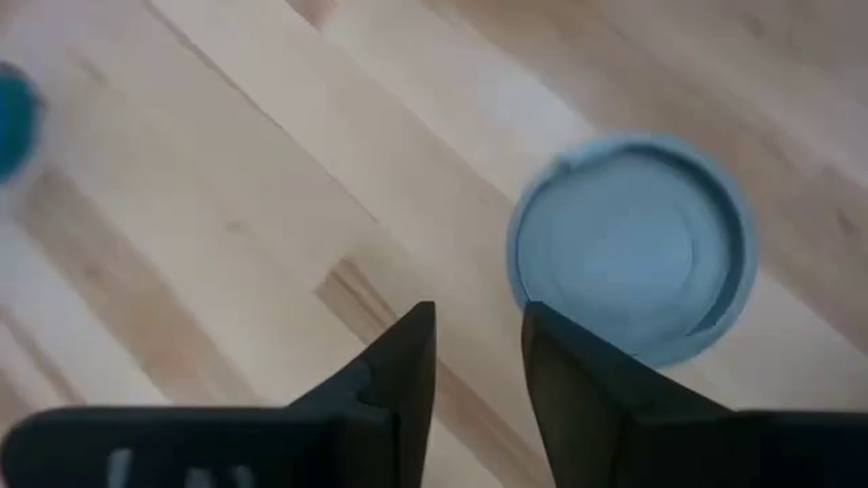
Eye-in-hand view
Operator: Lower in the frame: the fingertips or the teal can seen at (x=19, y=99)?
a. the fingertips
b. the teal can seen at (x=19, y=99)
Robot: a.
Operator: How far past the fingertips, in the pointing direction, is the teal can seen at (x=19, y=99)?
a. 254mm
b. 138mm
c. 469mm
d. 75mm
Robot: b.
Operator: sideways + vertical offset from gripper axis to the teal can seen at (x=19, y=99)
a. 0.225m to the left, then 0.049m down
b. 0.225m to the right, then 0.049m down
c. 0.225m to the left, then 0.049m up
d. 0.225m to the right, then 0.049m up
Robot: c.
